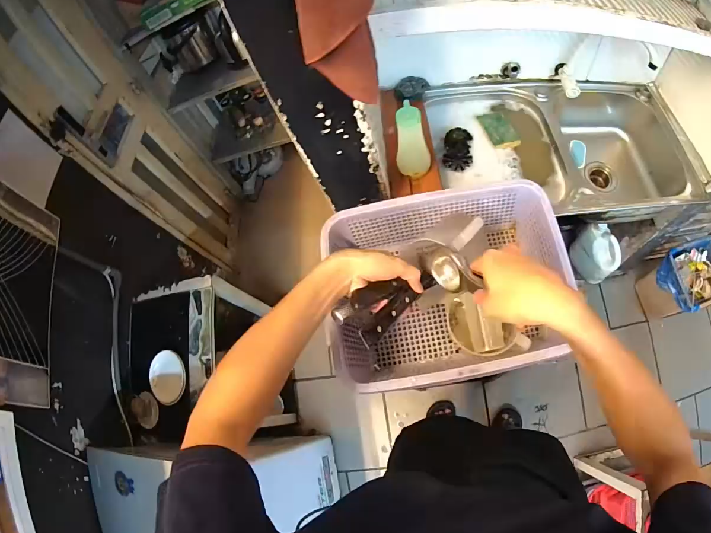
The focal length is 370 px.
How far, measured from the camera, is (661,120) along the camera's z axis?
719 mm

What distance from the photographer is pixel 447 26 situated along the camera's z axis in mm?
450

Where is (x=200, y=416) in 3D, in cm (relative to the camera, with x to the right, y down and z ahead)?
(-15.9, 13.9, 31.4)

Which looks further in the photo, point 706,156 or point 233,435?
point 706,156

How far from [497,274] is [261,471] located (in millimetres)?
926

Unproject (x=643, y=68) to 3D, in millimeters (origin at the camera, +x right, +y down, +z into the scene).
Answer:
(812, -638, 721)

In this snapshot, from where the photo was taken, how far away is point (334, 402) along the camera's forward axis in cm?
148.6

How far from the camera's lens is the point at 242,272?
7.118ft

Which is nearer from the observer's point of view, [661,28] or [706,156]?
[661,28]

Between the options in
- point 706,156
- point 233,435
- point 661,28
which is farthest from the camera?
point 706,156

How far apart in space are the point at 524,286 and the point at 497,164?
1.971 feet

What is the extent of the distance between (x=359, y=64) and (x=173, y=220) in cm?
153.2

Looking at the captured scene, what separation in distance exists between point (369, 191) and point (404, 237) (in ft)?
0.438

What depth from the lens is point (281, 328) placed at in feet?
1.260

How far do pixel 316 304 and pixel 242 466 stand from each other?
0.202 metres

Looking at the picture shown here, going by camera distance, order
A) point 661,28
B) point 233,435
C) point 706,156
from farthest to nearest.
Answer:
point 706,156
point 661,28
point 233,435

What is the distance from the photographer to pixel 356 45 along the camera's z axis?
34.0 centimetres

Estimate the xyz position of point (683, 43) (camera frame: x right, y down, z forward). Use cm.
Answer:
(54.7, -43.4, 35.9)

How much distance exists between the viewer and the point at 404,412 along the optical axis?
58.60 inches

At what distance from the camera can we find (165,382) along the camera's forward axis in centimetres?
100.9

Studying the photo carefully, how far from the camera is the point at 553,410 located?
127.5 centimetres

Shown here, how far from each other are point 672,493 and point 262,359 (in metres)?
0.432
